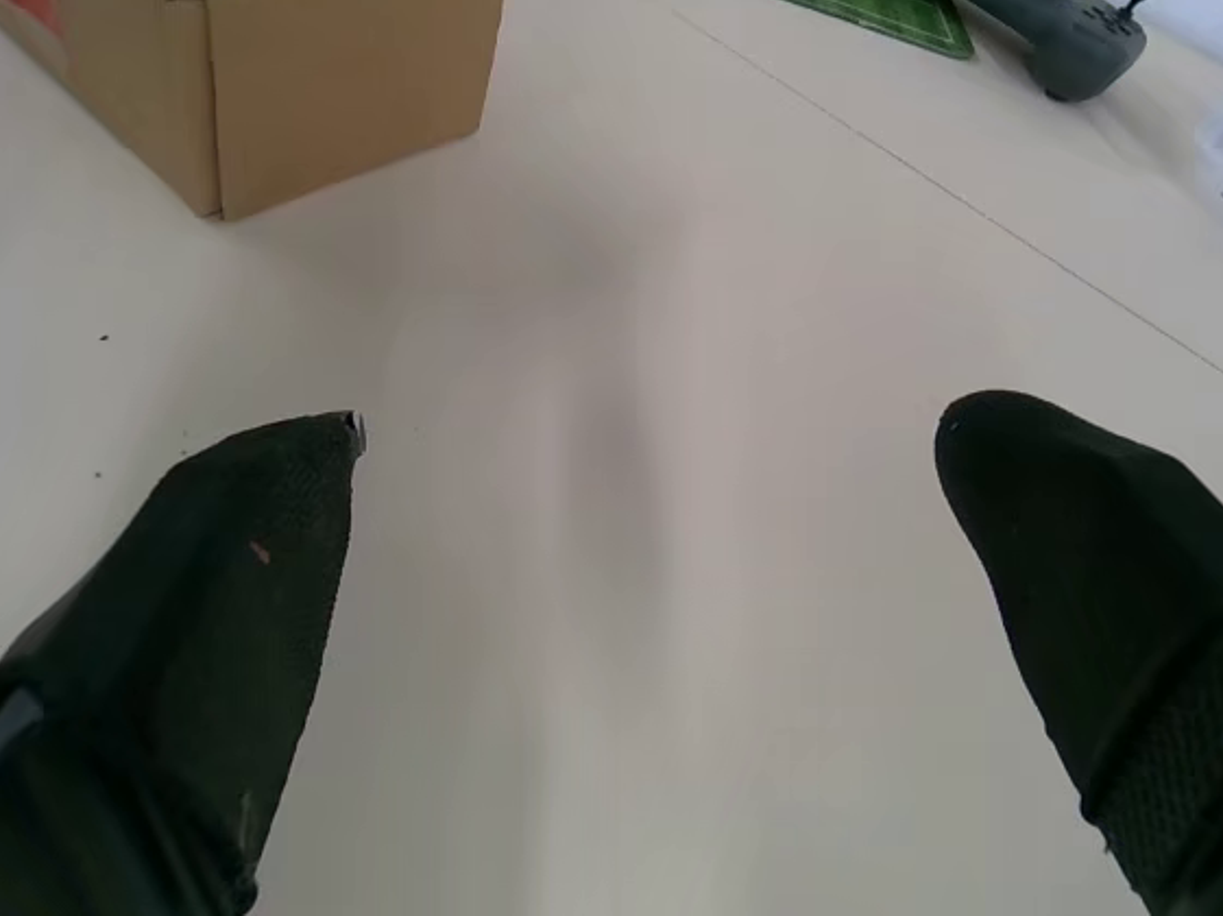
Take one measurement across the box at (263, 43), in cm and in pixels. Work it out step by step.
Actual size ≈ 12.5 cm
Opposite edges: (22, 43), (493, 43)
Size in the image = 493 - 22 = 471 px
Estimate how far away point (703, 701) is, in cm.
17.5
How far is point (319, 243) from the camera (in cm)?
22.7
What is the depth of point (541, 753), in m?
0.159
